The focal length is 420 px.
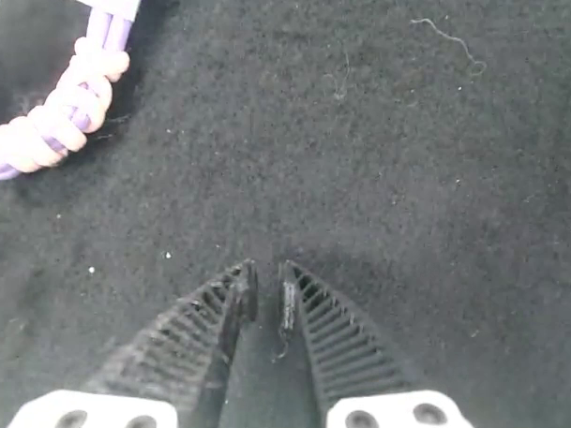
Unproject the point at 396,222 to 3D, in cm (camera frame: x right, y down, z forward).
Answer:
(3.7, 0.3, 14.4)

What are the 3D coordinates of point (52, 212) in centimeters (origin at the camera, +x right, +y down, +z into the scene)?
(-8.9, -0.1, 16.3)

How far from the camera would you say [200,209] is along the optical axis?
145mm

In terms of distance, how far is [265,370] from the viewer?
143mm

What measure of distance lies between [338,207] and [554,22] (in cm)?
10.6

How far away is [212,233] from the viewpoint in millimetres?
145

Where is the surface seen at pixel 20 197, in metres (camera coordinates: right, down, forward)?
(-0.101, -0.006, 0.163)

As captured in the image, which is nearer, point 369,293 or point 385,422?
point 385,422

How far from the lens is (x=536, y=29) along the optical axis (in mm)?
156

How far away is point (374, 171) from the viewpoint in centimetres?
15.0

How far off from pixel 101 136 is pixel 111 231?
0.040 metres

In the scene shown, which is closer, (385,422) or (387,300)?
(385,422)

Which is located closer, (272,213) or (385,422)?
(385,422)

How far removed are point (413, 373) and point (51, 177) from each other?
0.478ft

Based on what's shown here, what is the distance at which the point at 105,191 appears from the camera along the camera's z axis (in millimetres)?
160

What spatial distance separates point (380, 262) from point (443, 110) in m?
0.062

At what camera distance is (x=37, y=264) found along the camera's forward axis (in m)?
0.152

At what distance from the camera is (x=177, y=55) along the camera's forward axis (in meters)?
0.161

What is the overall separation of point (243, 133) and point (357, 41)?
0.182 feet

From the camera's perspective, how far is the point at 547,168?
0.505ft

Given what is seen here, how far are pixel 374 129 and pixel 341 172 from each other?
24mm
